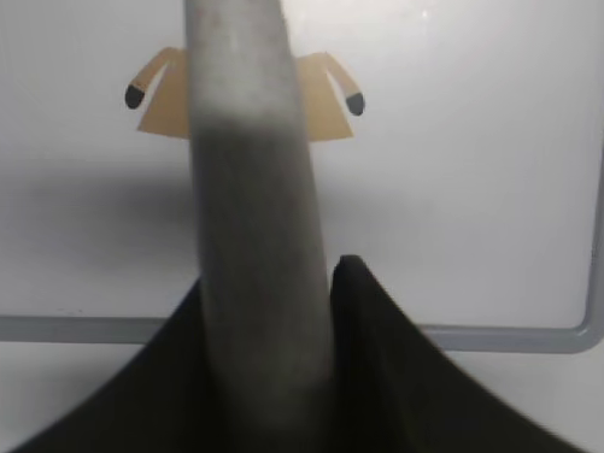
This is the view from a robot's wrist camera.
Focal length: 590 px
1. Estimate depth: the surface at (347, 412).
10.0 cm
2. Work out how far the surface at (572, 300) is from the camera's viewpoint.
18.1 cm
3. Distance of the surface at (72, 221) from the lens?
17.6 cm
4. Between the surface at (498, 435) and the surface at (139, 337), which is at greater depth?
the surface at (139, 337)
5. How far from the camera would you say the surface at (396, 274) is?
18.0 cm
6. does the camera sit more than 10 cm from the surface at (504, 215)
Reply YES or NO.
YES
